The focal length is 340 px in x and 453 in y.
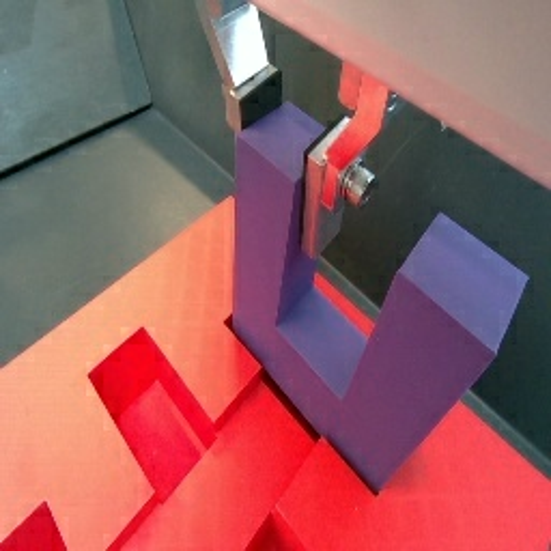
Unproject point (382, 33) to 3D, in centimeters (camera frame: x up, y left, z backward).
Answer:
(3.7, -2.3, -6.8)

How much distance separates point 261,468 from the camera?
6.48 inches

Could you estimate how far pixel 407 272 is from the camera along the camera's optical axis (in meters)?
0.102

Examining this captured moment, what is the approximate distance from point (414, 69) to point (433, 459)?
14.6cm

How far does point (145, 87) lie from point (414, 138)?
0.329m

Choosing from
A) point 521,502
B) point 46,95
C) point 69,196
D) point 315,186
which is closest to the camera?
point 315,186

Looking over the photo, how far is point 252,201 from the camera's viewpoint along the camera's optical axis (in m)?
0.138

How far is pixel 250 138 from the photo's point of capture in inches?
5.03

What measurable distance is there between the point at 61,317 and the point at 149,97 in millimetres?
250

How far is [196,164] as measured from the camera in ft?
1.190

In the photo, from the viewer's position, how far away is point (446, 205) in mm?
229

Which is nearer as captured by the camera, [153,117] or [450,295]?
[450,295]

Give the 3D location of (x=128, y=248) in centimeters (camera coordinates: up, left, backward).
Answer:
(1.7, 12.4, -29.4)

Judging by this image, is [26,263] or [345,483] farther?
[26,263]

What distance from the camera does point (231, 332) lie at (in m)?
0.193

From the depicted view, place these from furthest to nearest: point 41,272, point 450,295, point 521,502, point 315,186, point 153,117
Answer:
1. point 153,117
2. point 41,272
3. point 521,502
4. point 315,186
5. point 450,295

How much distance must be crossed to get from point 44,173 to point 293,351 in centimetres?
31.8

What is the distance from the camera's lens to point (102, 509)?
0.466 ft

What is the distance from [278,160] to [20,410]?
153 millimetres

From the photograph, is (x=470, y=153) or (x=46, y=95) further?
(x=46, y=95)

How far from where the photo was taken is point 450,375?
10.3cm

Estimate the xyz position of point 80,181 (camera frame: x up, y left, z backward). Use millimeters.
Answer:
(71, 190, -336)

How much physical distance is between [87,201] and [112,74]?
0.144m
